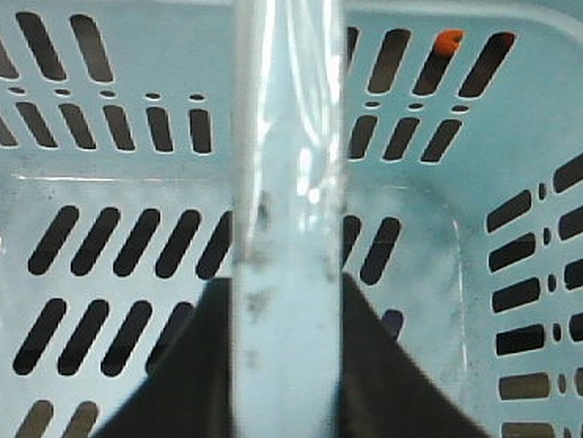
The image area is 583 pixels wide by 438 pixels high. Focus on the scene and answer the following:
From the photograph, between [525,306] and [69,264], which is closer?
[525,306]

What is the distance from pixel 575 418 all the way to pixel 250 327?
190 mm

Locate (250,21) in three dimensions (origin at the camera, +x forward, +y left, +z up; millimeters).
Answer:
(95, 5, 25)

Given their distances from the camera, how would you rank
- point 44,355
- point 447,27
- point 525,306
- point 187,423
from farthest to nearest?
point 44,355
point 525,306
point 447,27
point 187,423

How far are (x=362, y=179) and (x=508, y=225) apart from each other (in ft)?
0.23

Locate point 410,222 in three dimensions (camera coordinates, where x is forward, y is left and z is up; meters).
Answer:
(0.349, -0.053, -0.001)

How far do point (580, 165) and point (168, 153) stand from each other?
16.8cm

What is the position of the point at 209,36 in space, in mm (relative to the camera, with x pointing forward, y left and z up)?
(244, 26, 58)

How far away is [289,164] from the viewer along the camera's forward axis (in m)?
0.09

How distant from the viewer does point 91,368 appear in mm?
328

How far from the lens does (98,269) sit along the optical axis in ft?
1.11

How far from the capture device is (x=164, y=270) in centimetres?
34.6

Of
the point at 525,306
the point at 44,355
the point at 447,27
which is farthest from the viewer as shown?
the point at 44,355

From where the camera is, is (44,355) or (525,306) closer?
(525,306)

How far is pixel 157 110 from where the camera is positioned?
0.30m

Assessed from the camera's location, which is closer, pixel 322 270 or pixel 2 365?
pixel 322 270

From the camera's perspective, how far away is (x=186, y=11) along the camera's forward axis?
0.23 metres

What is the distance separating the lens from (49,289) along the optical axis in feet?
1.10

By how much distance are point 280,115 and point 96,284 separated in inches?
10.47

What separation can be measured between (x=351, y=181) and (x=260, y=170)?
26.3 centimetres

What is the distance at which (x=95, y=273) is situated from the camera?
1.112 ft

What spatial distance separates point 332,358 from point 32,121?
258 mm

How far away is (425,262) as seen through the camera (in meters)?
0.34
